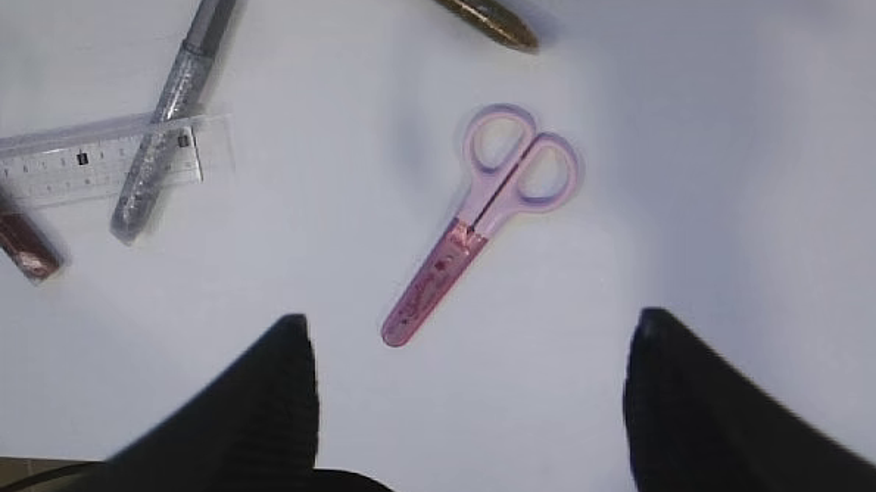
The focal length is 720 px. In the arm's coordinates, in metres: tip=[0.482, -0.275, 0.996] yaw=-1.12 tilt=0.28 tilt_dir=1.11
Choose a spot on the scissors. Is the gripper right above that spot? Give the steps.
Scissors: pixel (495, 199)
Spot straight below the gripper: (537, 146)
Error right in the picture ≈ -0.017 m
Error up in the picture ≈ -0.024 m
Picture right, in the arm's axes = (cos(yaw), sin(yaw)) = (cos(-1.12), sin(-1.12)) = (0.436, -0.900)
Picture up, in the arm's axes = (-sin(yaw), cos(yaw)) = (0.900, 0.436)
Move = error right × picture right + error up × picture up = -0.017 × (0.436, -0.900) + (-0.024) × (0.900, 0.436) = (-0.029, 0.005) m
Target = tip + move = (0.482, -0.275) + (-0.029, 0.005) = (0.453, -0.270) m
Length of the move = √((-0.029)² + 0.005²) = 0.029 m
Lined up (within 0.02 m)? 0.029 ≥ 0.02, so no
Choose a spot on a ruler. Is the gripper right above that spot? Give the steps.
Ruler: pixel (56, 167)
Spot straight below the gripper: (537, 146)
Error right in the picture ≈ -0.221 m
Error up in the picture ≈ -0.013 m
Picture right, in the arm's axes = (cos(yaw), sin(yaw)) = (cos(-1.12), sin(-1.12)) = (0.436, -0.900)
Picture up, in the arm's axes = (-sin(yaw), cos(yaw)) = (0.900, 0.436)
Move = error right × picture right + error up × picture up = -0.221 × (0.436, -0.900) + (-0.013) × (0.900, 0.436) = (-0.108, 0.193) m
Target = tip + move = (0.482, -0.275) + (-0.108, 0.193) = (0.374, -0.082) m
Length of the move = √((-0.108)² + 0.193²) = 0.221 m
Lined up (within 0.02 m)? 0.221 ≥ 0.02, so no
